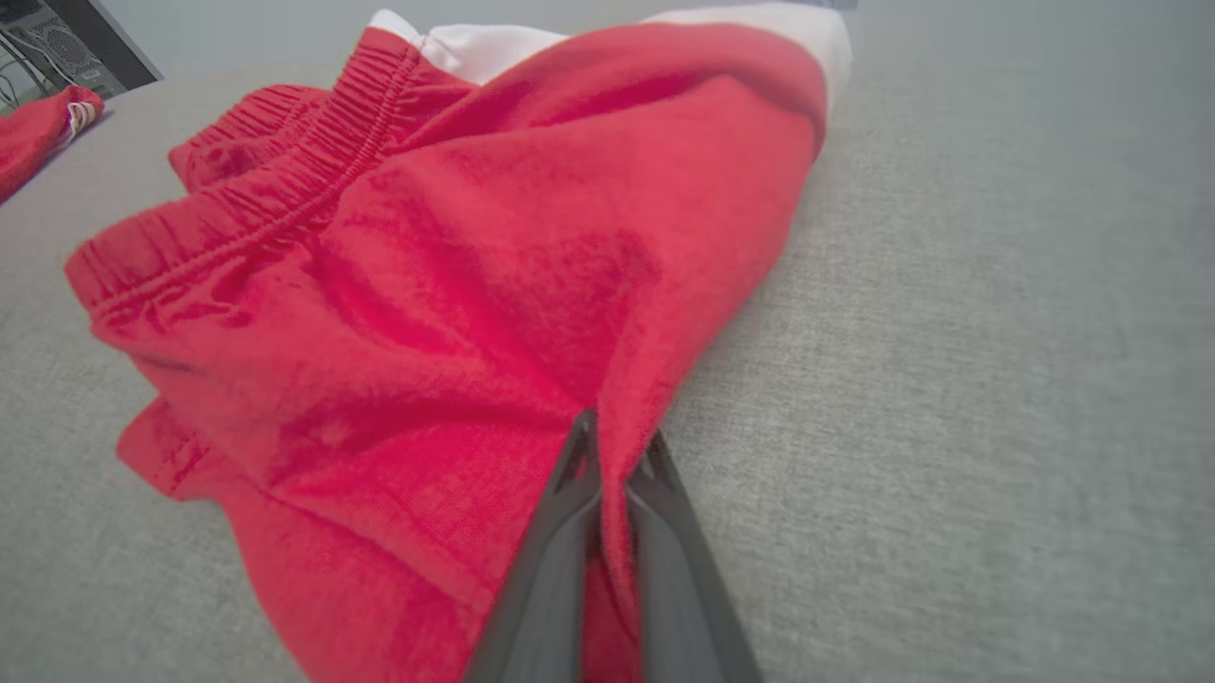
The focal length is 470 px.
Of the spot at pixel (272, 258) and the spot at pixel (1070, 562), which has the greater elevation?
spot at pixel (272, 258)
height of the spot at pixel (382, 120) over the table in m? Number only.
0.037
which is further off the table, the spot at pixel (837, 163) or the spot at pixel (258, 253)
spot at pixel (258, 253)
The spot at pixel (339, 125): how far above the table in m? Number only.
0.039
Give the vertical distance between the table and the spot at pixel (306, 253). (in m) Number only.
0.024
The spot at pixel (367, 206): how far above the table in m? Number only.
0.033
